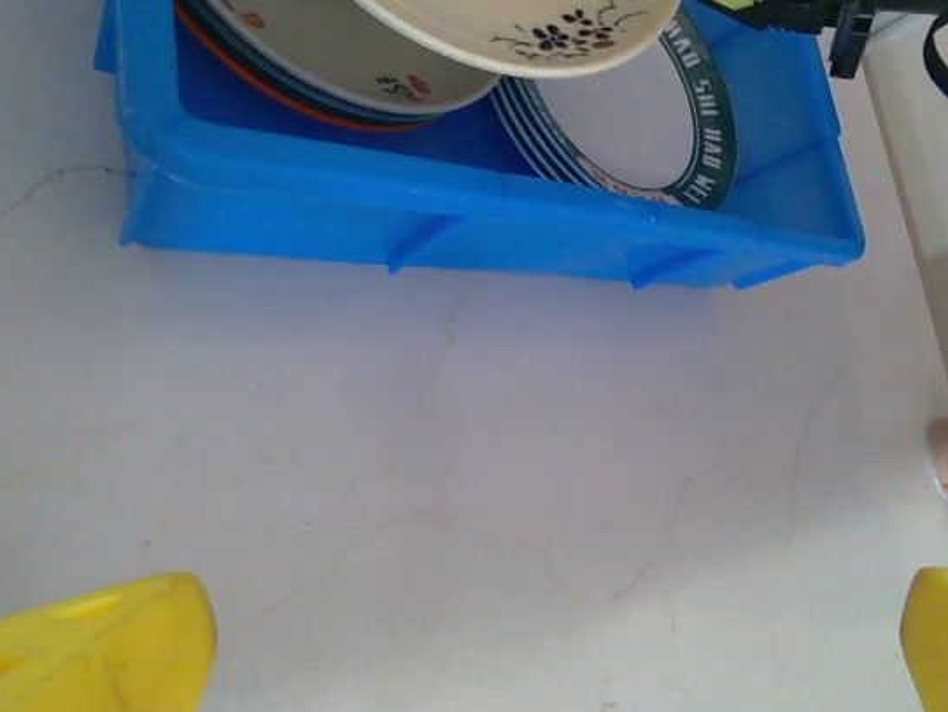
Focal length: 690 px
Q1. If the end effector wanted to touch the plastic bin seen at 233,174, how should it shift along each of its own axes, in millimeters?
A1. Left: 81 millimeters / up: 37 millimeters / forward: 106 millimeters

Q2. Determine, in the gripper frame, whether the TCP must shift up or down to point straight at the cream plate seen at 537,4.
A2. Up

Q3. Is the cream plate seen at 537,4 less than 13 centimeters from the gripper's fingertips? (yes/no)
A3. No

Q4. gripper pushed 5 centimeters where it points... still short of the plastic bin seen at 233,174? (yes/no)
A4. Yes

